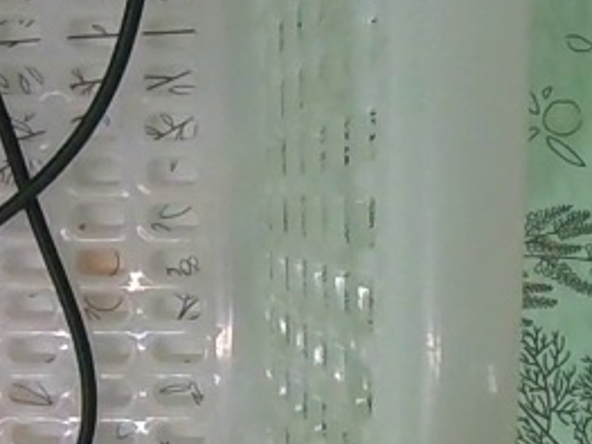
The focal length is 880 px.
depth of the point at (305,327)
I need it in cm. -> 16.2cm
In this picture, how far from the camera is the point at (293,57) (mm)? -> 166mm
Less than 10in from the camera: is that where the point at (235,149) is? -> yep
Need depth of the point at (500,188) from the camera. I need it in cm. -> 8.7cm
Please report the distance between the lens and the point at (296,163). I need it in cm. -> 16.4cm
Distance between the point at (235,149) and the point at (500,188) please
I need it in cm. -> 10.6cm
